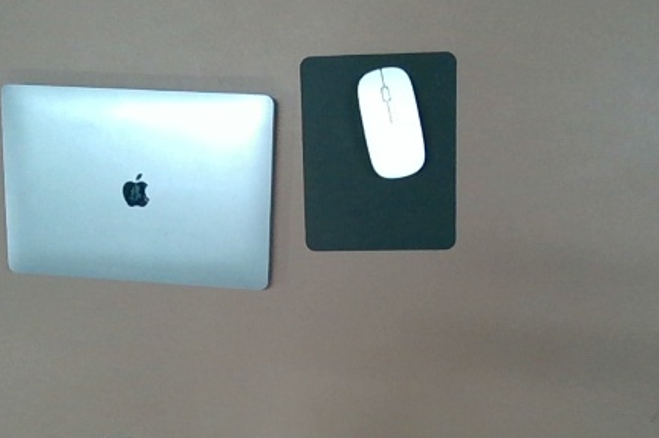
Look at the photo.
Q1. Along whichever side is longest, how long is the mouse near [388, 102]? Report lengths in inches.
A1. 4.4 in

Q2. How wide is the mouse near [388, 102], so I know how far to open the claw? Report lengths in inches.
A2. 2.2 in

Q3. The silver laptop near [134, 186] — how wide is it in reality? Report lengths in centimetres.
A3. 20.9 cm

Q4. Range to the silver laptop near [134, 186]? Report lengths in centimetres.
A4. 65.1 cm

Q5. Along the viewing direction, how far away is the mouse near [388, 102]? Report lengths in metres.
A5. 0.601 m

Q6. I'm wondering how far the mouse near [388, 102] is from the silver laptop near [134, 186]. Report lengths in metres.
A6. 0.293 m

